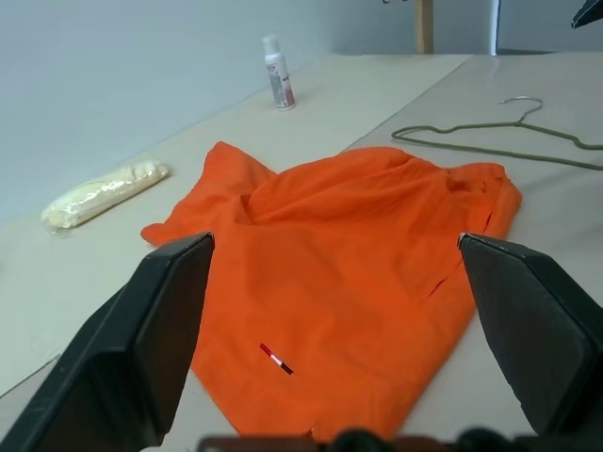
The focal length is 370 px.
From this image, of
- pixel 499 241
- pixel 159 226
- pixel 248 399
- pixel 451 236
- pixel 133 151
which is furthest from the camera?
pixel 133 151

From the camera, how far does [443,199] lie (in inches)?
12.77

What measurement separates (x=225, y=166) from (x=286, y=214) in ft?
0.566

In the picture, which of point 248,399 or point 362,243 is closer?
point 248,399

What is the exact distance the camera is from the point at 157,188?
55.6 centimetres

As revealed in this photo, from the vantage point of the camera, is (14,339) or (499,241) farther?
(14,339)

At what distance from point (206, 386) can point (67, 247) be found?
338 mm

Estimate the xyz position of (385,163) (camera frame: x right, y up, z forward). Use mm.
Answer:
(89, 62, 376)

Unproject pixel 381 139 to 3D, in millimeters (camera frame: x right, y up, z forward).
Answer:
(116, 118, 514)

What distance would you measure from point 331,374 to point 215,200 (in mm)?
254

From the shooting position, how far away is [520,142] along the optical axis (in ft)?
1.407

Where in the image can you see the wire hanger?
[520, 124]

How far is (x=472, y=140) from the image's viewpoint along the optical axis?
457 millimetres

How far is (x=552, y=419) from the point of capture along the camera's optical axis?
6.6 centimetres

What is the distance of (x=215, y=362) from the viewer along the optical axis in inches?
10.41

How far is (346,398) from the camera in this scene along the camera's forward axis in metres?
0.210

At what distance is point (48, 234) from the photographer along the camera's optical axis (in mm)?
521

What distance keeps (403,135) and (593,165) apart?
0.726 feet
